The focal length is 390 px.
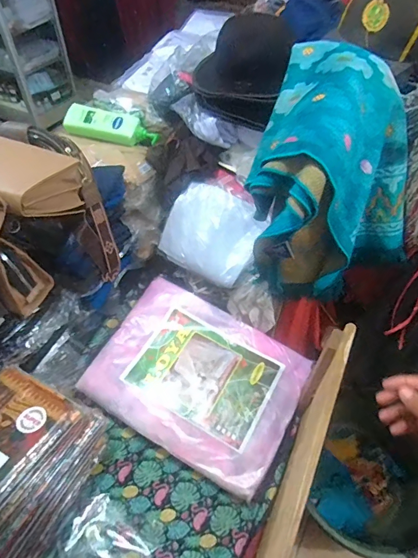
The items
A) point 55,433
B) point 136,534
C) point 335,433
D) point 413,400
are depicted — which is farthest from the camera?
point 335,433

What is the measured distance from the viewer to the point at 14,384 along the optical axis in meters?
0.683

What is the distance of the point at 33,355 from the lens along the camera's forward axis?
0.762 m

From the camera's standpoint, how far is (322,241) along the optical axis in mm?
649

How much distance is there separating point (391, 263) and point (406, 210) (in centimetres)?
12.8

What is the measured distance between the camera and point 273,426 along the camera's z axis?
2.579 feet

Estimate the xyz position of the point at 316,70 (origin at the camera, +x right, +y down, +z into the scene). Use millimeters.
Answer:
(184, -359, 664)

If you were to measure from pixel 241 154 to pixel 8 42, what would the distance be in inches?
86.16

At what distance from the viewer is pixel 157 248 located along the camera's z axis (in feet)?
3.138

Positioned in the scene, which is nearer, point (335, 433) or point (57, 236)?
point (57, 236)

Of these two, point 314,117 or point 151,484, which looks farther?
point 151,484

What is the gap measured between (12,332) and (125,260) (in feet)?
0.934

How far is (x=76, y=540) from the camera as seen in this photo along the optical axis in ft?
2.276

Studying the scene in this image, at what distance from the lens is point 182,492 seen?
29.62 inches

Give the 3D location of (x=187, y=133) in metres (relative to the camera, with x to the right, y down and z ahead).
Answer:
(-0.051, -0.349, 0.928)

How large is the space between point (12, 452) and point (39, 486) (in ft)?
0.256

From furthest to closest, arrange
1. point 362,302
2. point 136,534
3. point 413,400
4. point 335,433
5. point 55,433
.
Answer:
point 335,433 > point 362,302 > point 136,534 > point 55,433 > point 413,400

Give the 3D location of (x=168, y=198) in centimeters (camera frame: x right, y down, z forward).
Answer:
(-9.9, -19.6, 94.1)

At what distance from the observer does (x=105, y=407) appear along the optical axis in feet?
2.676

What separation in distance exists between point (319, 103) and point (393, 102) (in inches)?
5.86

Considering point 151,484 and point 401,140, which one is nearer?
point 401,140

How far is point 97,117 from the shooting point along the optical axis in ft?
3.136

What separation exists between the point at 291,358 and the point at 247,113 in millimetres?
546
